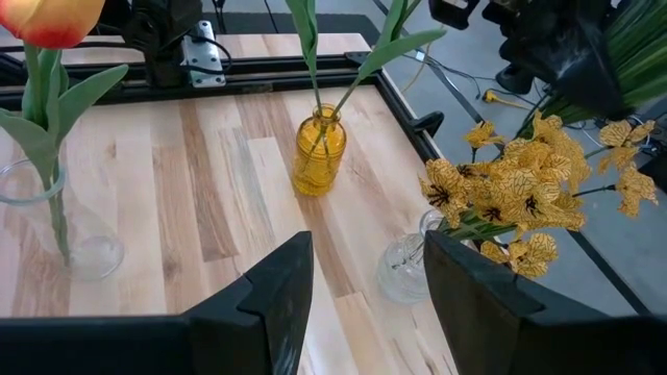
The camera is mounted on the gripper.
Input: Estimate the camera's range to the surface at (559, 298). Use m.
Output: Around 0.063 metres.
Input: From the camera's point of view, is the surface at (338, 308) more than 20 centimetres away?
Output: Yep.
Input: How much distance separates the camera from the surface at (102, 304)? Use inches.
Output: Around 13.7 inches.
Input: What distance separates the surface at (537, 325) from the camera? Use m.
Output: Around 0.054 metres.
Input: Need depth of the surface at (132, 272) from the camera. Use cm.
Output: Around 37.3 centimetres.
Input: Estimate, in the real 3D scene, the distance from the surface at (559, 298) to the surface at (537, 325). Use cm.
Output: Around 1.3 centimetres.
